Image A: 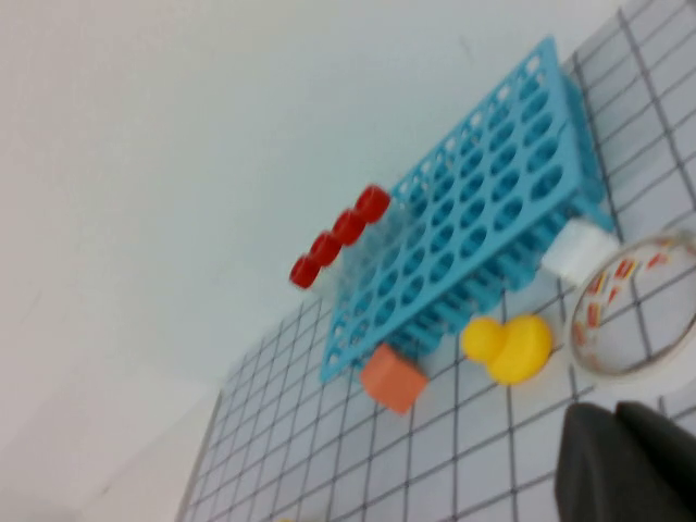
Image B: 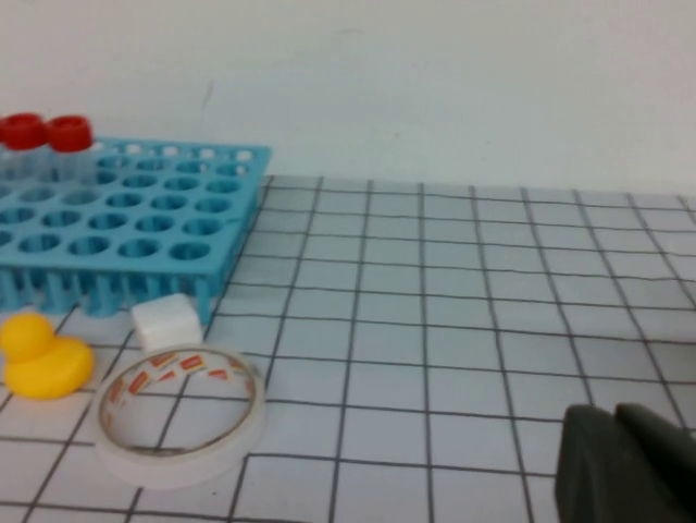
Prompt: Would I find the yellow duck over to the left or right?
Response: Left.

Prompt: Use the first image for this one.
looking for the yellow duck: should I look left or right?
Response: Right.

